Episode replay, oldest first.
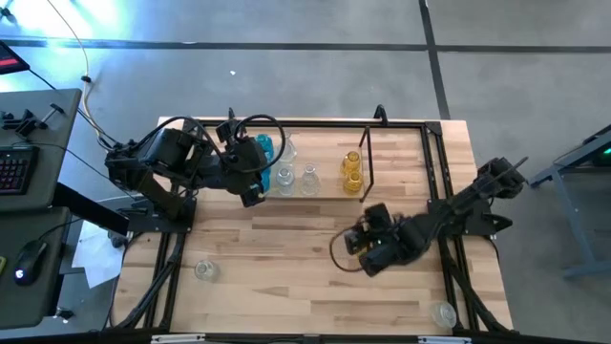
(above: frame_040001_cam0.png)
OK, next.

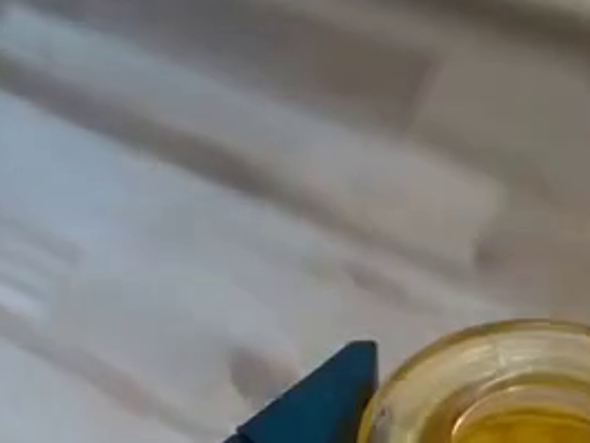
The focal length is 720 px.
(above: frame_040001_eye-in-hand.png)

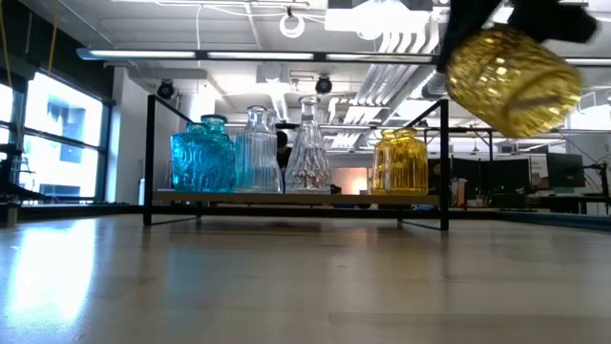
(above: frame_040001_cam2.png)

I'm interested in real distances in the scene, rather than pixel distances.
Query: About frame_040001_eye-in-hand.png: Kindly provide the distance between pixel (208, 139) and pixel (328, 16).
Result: Around 7.6 cm
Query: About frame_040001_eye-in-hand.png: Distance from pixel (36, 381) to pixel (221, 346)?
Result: Around 8.7 cm
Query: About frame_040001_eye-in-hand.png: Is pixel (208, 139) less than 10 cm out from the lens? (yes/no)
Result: No
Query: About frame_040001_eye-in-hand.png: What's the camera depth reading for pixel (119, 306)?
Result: Around 33.1 cm
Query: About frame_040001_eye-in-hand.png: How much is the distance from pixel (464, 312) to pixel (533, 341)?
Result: Around 18.0 cm
